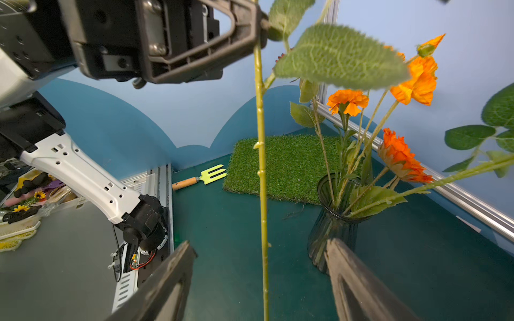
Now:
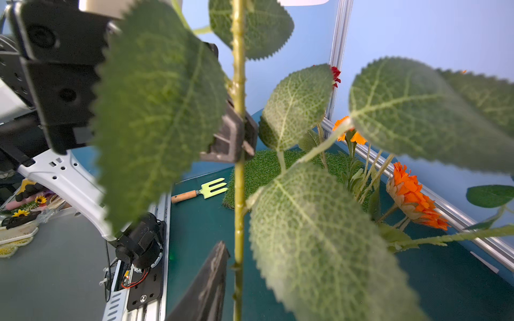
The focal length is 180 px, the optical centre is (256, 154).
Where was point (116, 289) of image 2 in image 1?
[124, 271]
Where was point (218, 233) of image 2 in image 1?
[220, 215]
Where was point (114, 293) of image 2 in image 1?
[123, 274]
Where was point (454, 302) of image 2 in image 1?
[441, 258]
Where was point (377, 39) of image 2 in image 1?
[366, 19]
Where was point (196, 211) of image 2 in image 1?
[198, 196]
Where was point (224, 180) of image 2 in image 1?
[223, 167]
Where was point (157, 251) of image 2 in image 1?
[162, 234]
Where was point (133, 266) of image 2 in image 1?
[140, 248]
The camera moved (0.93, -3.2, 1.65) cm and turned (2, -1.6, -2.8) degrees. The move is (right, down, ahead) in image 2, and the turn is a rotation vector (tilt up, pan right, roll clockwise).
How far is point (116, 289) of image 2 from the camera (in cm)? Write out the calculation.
Same point in image 1: (124, 271)
Lens distortion: small, but non-square pixels can throw off triangulation
Depth by eye ≈ 44.4 cm
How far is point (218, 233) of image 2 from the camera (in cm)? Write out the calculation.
Same point in image 1: (220, 215)
Lens distortion: small, but non-square pixels can throw off triangulation
Depth by eye ≈ 54.9 cm
